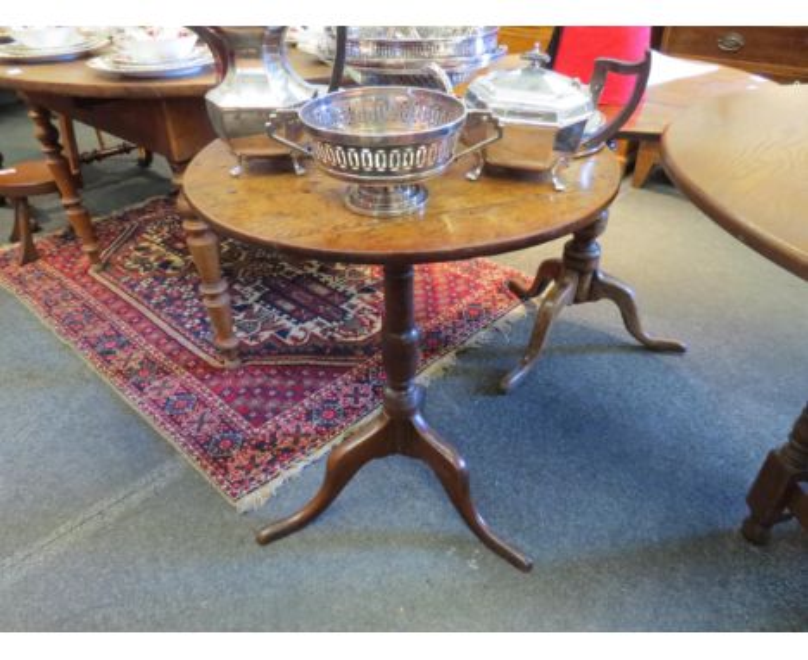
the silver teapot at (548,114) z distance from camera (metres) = 1.22
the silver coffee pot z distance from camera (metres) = 1.32
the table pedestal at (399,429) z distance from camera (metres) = 1.54
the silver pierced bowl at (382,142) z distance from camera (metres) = 1.08
